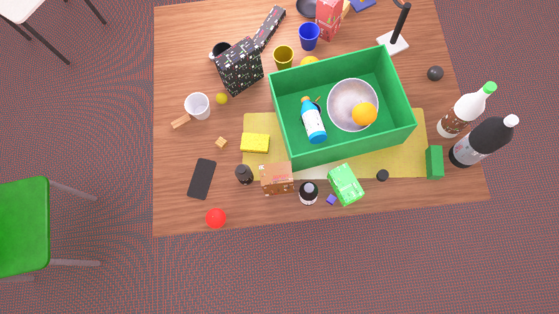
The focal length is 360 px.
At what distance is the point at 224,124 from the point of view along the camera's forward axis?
1313 mm

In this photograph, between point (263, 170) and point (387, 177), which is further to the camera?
point (387, 177)

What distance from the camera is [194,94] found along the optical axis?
127.7 cm

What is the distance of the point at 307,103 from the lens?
117.8 centimetres

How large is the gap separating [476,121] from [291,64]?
4.627 feet

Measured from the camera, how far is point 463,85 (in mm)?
2235

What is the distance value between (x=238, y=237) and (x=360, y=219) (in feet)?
2.290

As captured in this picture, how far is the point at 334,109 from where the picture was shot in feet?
3.809

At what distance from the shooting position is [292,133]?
128.3 cm

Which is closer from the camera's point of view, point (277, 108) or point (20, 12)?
point (277, 108)

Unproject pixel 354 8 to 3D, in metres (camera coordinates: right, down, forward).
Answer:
(0.297, -0.592, 1.425)

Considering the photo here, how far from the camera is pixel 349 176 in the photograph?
1151 mm

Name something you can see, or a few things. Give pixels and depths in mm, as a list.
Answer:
- bottle (483, 141): 1013 mm
- ball (435, 73): 1271 mm
- box (276, 178): 1075 mm

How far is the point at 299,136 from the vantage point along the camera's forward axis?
1.279 metres

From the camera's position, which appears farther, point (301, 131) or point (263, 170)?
point (301, 131)

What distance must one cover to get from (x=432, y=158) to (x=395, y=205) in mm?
194

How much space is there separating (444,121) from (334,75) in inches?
15.88

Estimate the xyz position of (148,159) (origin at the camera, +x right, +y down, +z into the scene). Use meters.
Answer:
(-0.808, 0.013, 2.202)
